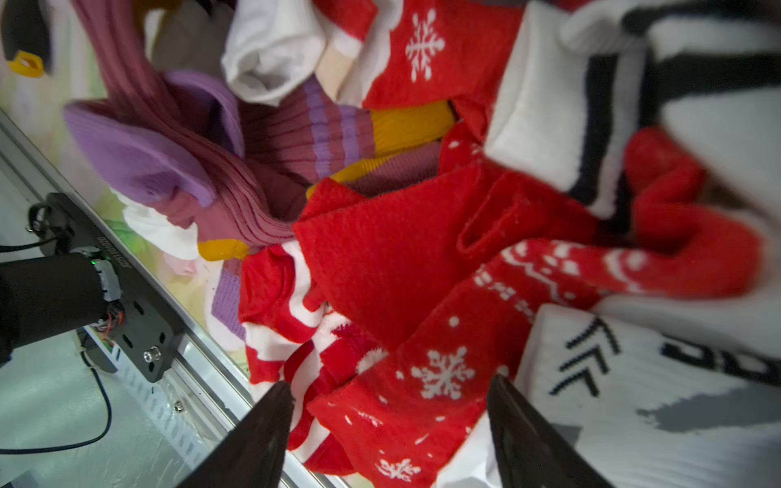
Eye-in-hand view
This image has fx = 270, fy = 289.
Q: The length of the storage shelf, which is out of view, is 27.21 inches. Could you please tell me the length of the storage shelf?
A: The storage shelf is 27.21 inches long.
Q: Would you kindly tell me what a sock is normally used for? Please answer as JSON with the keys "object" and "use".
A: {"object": "sock", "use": "worn on the foot to keep it warm and comfortable"}
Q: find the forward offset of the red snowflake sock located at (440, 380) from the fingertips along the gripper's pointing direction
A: 0.6 cm
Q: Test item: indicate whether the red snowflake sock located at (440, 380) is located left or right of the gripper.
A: right
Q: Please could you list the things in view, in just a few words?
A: Patterned socks, gripper fingers, metal frame, black device, cable
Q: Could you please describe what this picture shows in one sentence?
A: A close-up view from above shows a pile of colorful socks, many of them red and white with winter patterns, with two dark gripper fingers at the bottom edge and some metal framing and a black device at the left.
